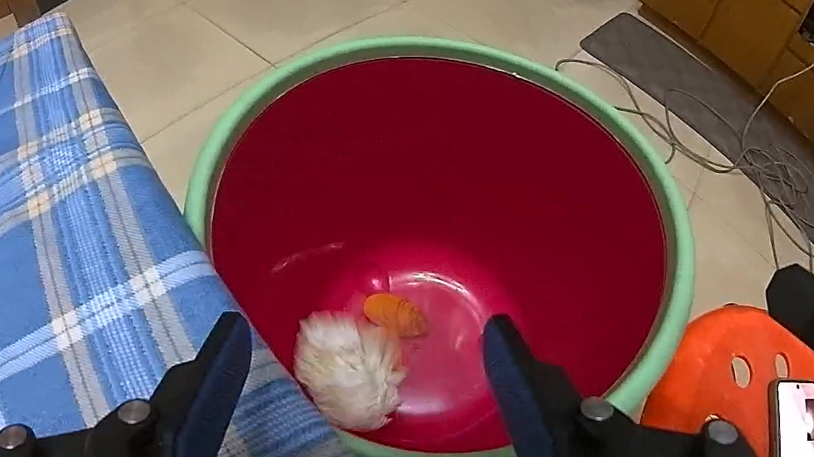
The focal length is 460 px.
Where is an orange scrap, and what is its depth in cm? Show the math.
Location: (397, 314)
Edges: (365, 297), (425, 331)
Size in pixels = √((425 - 365)² + (331 - 297)²) = 69 px
Physical size ≈ 6.4 cm
Distance = focal length · physical size / size in pixels = 460 · 6.4 / 69 = 42.7 cm
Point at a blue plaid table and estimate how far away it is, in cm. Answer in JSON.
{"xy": [9, 196], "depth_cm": 16.7}
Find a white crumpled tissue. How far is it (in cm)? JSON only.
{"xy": [352, 370], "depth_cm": 34.4}
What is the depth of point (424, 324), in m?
0.41
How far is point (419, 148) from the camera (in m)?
0.33
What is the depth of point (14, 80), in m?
0.21
